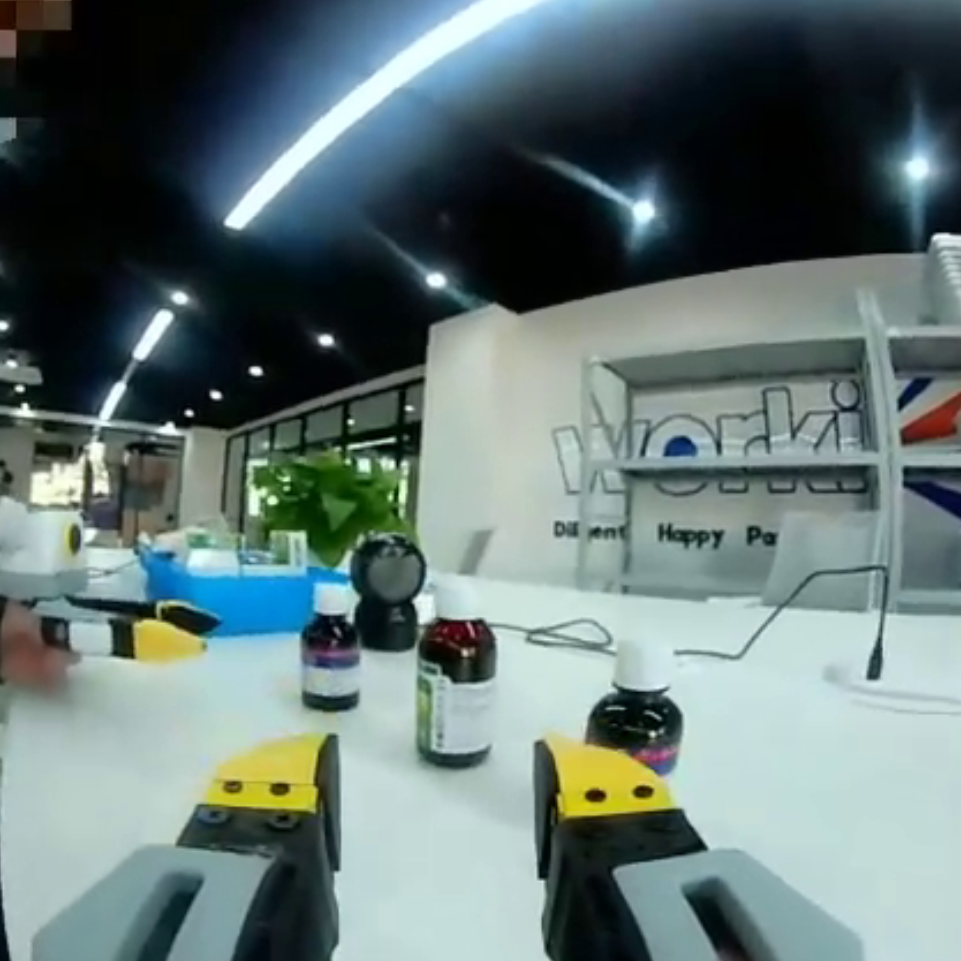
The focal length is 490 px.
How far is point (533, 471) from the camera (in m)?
3.25
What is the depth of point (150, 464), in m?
5.60
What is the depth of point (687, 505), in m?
2.53
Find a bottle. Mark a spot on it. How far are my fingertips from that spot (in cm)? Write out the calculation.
Where the fingertips would meet: pixel (493, 706), depth ≈ 12.8 cm
Bottle: pixel (457, 648), depth ≈ 27.0 cm
Ahead = object depth - fingertip depth = 27.0 - 12.8 = 14.2 cm
Right of the fingertips ≈ -0.9 cm
Down from the fingertips ≈ 2.5 cm
Total distance = √(ahead² + right² + down²) = √(14.2² + (-0.9)² + 2.5²) = 14.4 cm
